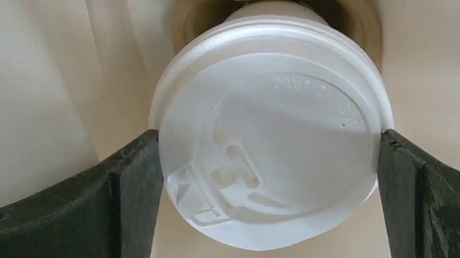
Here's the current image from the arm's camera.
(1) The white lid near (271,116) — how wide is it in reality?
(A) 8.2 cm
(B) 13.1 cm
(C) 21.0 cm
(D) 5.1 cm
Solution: A
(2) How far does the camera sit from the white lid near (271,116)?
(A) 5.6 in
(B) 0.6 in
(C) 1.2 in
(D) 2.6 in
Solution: A
